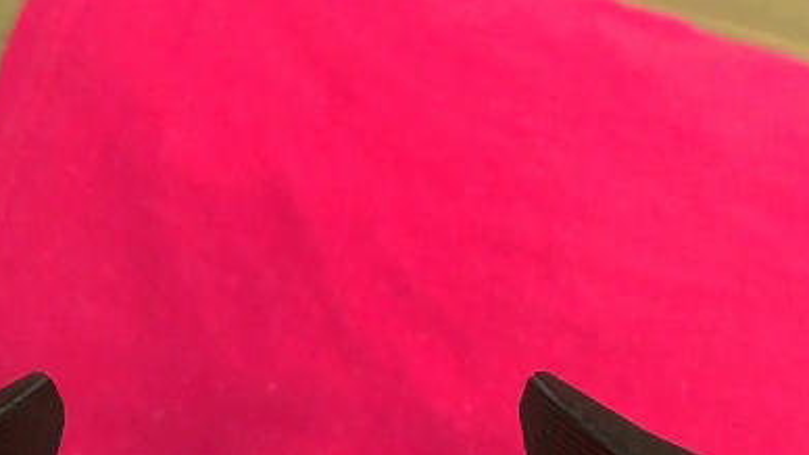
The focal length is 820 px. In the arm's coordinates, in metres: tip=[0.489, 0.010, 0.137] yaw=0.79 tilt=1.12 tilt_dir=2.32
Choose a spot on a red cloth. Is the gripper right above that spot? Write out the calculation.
Red cloth: pixel (317, 176)
Going straight down, the gripper lands at: (272, 436)
Gap right in the image ≈ 0.014 m
Gap up in the image ≈ 0.087 m
Image right, in the arm's axes = (cos(yaw), sin(yaw)) = (cos(0.79), sin(0.79)) = (0.704, 0.710)
Image up, in the arm's axes = (-sin(yaw), cos(yaw)) = (-0.710, 0.704)
Move = gap right · image right + gap up · image up = 0.014 · (0.704, 0.710) + 0.087 · (-0.710, 0.704) = (-0.052, 0.071) m
Goal = tip + move = (0.489, 0.010) + (-0.052, 0.071) = (0.437, 0.081) m
Length of the move = √((-0.052)² + 0.071²) = 0.088 m
Lined up (within 0.02 m)? 0.088 ≥ 0.02, so no
